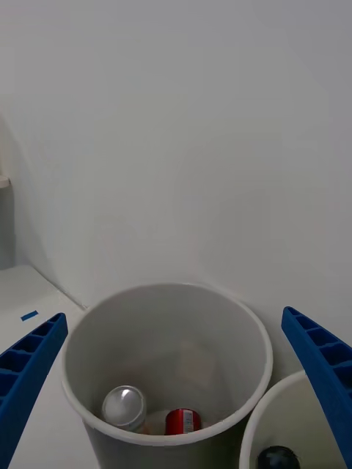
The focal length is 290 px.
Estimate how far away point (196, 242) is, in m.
0.370
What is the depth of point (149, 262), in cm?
45.8
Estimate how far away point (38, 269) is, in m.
0.833
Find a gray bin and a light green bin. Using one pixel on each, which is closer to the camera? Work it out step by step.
Gray bin: at (169, 345), depth ≈ 40.2 cm
Light green bin: at (292, 410), depth ≈ 23.9 cm
Depths: 23.9 < 40.2
Answer: light green bin
